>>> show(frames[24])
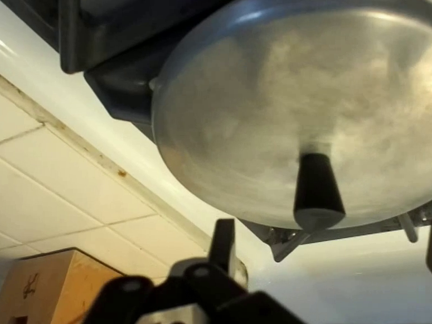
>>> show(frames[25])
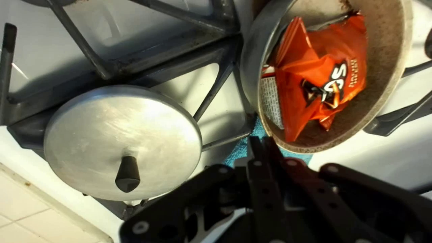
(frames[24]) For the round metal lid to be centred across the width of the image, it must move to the left.
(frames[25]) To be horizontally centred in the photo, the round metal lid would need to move right.
